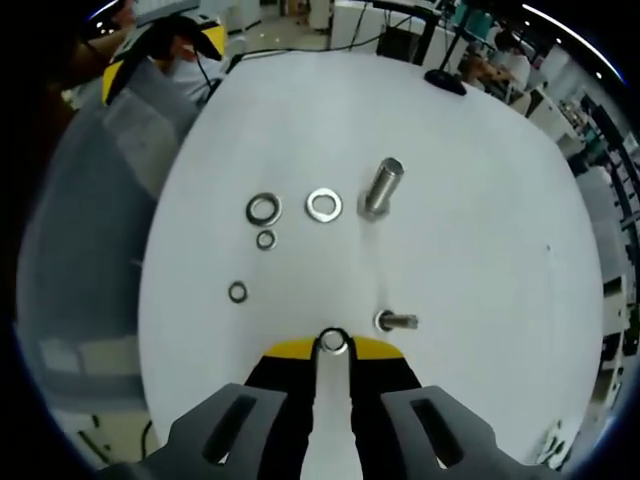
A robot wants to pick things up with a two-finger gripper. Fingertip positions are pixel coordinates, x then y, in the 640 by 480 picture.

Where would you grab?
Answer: [[360, 177], [403, 201]]

